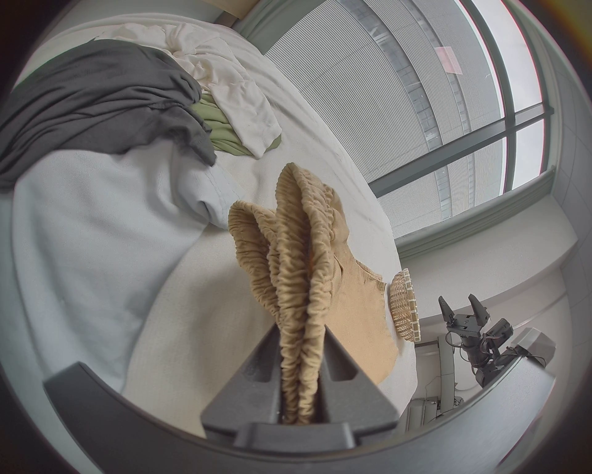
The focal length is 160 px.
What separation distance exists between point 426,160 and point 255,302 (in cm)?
158.8

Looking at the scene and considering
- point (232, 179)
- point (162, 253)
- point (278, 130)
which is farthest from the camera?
point (278, 130)

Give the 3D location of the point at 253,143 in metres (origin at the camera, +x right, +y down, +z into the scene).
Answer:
(-0.061, -0.137, 0.208)

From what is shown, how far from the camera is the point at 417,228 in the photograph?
1545 mm

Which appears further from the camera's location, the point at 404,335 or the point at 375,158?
the point at 375,158

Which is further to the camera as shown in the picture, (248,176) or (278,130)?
(278,130)

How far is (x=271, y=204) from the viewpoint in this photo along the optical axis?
8.19 inches

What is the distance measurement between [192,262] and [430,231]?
6.501 ft

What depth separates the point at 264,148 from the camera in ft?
0.766

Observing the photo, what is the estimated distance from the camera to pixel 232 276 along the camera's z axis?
0.138 meters

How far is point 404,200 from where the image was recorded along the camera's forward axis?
1313mm

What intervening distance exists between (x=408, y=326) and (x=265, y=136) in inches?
24.50

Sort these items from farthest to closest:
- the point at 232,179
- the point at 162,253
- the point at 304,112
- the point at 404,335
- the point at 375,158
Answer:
the point at 375,158 > the point at 304,112 > the point at 404,335 > the point at 232,179 > the point at 162,253

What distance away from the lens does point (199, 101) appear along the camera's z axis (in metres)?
0.142

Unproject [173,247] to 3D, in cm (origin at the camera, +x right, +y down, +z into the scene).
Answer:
(-8.8, 0.7, 9.9)

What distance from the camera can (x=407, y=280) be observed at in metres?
0.452

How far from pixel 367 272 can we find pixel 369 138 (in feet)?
3.735

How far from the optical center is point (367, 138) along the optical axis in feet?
3.398

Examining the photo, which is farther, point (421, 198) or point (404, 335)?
point (421, 198)

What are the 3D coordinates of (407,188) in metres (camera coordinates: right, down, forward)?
(1.002, -0.436, 1.211)

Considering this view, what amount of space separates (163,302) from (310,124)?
0.652 metres

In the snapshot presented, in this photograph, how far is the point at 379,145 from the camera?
1.060 meters

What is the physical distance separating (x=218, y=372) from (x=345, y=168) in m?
0.734
